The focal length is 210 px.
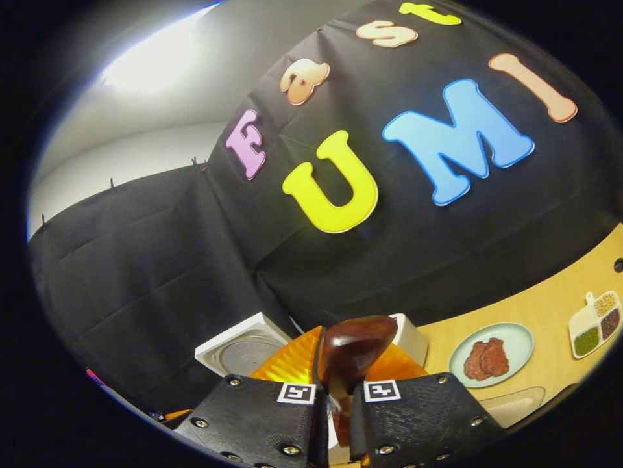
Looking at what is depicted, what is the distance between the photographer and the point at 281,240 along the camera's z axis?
0.839 meters

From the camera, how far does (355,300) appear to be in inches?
28.09

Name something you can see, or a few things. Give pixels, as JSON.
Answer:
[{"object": "small divided dish", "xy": [598, 316]}]

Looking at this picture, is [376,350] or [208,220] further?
[208,220]

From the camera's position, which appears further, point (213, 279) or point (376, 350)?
point (213, 279)

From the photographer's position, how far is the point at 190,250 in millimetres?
949

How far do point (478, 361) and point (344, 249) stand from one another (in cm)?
55.0

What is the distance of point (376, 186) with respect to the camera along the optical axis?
56.4 cm

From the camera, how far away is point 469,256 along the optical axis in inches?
17.58

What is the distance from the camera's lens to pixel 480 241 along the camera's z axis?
418 millimetres

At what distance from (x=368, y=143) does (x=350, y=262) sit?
17.08 inches

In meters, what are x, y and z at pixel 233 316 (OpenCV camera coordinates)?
(-0.383, 0.439, 0.884)

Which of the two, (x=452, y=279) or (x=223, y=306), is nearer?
(x=452, y=279)

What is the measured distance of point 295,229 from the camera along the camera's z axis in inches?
30.78

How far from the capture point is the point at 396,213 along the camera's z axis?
55.1cm

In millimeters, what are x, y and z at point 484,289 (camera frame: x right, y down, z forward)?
(496, 184, 430)

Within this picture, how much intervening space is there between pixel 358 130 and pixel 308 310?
822mm

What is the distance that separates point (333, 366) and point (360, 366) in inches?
0.45
